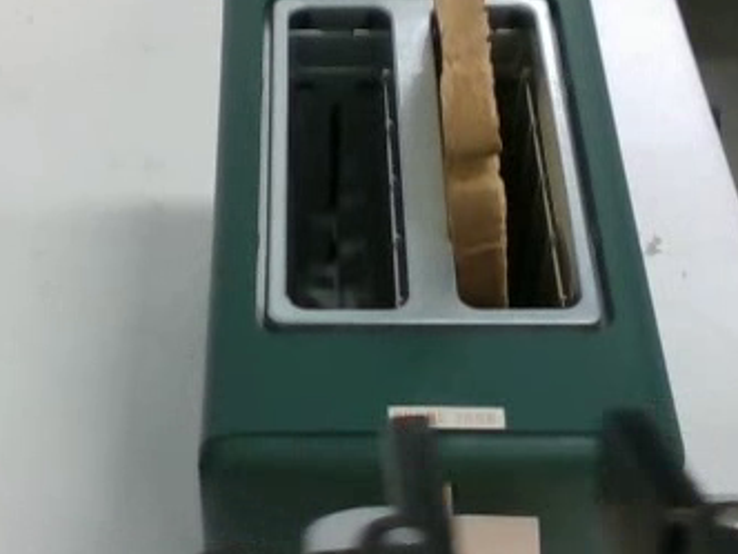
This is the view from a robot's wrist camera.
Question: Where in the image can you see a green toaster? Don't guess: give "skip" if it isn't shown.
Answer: x=323, y=394

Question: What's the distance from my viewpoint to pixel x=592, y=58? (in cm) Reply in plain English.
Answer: Roughly 44.7 cm from the viewpoint.

